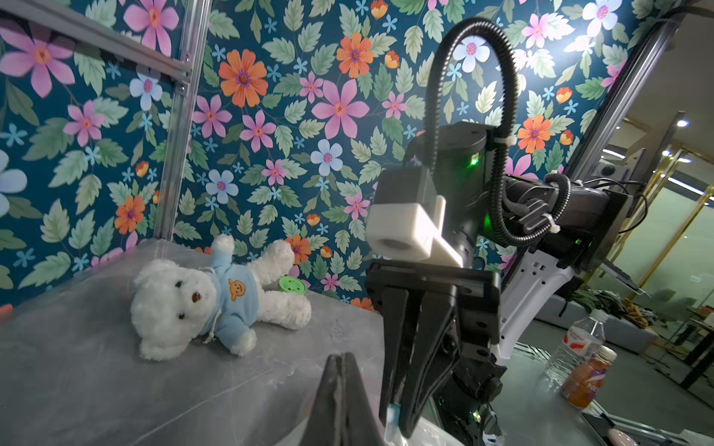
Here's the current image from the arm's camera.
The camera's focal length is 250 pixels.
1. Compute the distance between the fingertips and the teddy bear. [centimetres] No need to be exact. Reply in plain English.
About 39 cm from the teddy bear.
